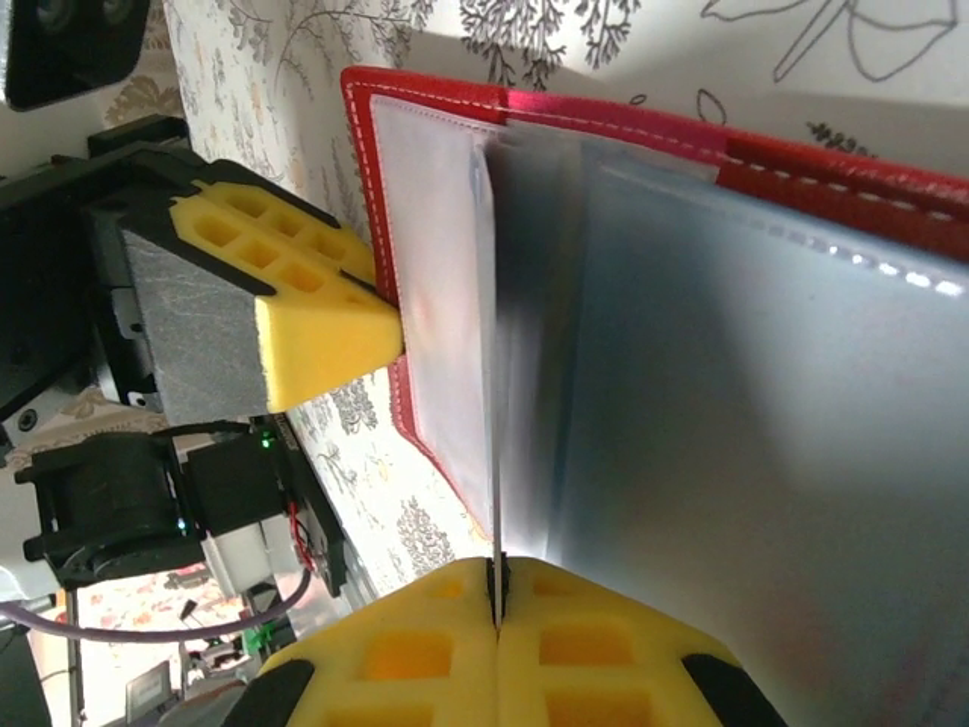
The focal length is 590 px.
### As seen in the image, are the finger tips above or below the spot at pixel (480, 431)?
below

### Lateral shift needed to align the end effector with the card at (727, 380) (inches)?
1.1 right

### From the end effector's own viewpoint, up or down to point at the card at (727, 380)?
up

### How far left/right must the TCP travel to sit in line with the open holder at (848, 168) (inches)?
1.3 right

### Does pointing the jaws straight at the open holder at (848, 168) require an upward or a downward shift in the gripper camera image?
up

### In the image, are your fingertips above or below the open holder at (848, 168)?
below

